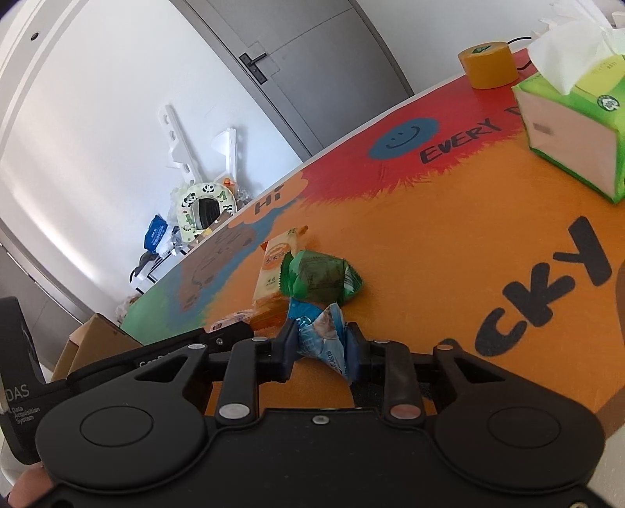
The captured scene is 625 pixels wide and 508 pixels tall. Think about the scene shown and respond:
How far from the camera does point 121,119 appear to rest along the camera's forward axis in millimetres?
1414

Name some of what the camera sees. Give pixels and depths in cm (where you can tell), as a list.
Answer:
- green packet (320,277): 17.6 cm
- cracker packet (274,269)
- blue snack packet (322,335): 13.1 cm

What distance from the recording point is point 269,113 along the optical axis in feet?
5.21

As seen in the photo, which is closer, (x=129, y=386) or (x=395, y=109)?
(x=129, y=386)

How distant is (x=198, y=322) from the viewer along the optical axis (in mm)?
305

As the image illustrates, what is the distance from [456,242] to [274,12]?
69.88 inches

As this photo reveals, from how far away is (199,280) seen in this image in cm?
38.4

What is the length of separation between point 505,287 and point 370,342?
0.09m

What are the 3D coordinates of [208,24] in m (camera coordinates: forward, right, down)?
(1.189, -0.652, -1.352)

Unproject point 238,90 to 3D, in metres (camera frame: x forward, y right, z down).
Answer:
(1.474, -0.492, -0.990)

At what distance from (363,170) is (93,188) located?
7.309 feet

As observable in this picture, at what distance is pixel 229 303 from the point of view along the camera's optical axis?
291mm

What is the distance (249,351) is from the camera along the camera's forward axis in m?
0.09

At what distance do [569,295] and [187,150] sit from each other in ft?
6.08

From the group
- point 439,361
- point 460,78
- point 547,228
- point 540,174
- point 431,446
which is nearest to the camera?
point 431,446

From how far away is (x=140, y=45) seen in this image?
3.813ft

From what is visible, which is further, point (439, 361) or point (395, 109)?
point (395, 109)

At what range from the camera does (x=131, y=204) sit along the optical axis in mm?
1778
